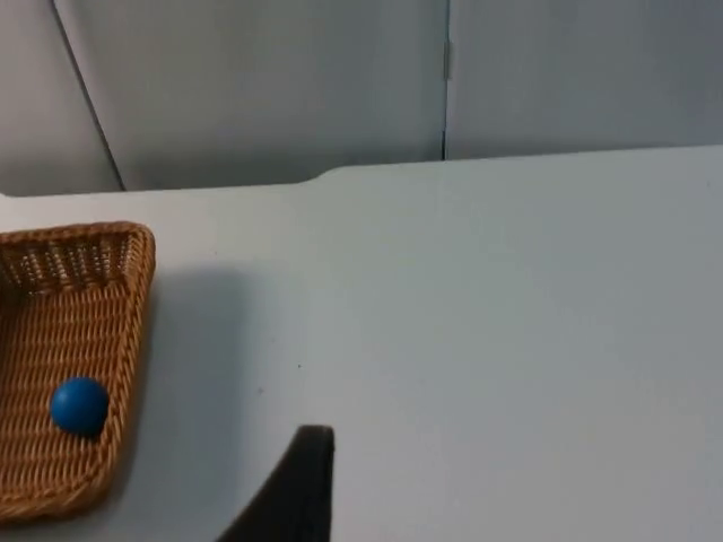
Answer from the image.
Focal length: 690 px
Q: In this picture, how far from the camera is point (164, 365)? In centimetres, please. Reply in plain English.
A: Point (164, 365) appears at a camera distance of 62.2 centimetres.
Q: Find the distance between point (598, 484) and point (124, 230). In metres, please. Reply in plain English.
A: As the crow flies, point (598, 484) to point (124, 230) is 0.472 metres.
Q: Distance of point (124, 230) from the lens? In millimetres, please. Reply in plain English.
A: The distance between the lens and point (124, 230) is 663 millimetres.
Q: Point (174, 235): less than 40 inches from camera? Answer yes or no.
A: yes
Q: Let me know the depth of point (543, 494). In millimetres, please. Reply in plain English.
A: The z-distance from the camera to point (543, 494) is 505 millimetres.
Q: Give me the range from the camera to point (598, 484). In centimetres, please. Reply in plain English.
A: Point (598, 484) lies at roughly 50.8 centimetres from the camera.
